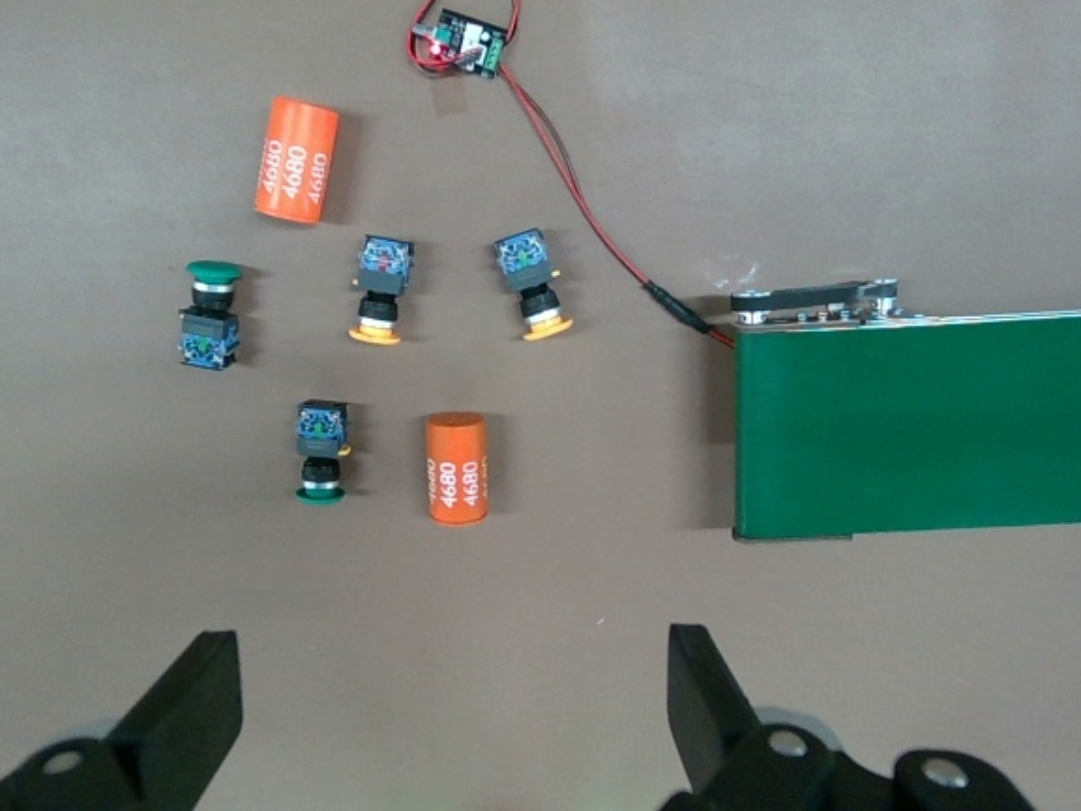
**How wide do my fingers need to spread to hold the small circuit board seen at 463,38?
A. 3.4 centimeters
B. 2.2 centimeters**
A

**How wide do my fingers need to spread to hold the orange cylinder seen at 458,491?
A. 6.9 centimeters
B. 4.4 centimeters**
B

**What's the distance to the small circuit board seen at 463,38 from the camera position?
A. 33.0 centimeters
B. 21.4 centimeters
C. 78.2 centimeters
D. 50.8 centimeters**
D

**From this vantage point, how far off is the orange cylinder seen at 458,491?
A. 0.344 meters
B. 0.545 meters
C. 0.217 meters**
B

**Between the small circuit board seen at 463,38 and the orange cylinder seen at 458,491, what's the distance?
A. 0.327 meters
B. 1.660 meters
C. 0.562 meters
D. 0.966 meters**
A

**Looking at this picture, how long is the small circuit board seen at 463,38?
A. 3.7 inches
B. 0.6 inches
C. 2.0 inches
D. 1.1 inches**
C

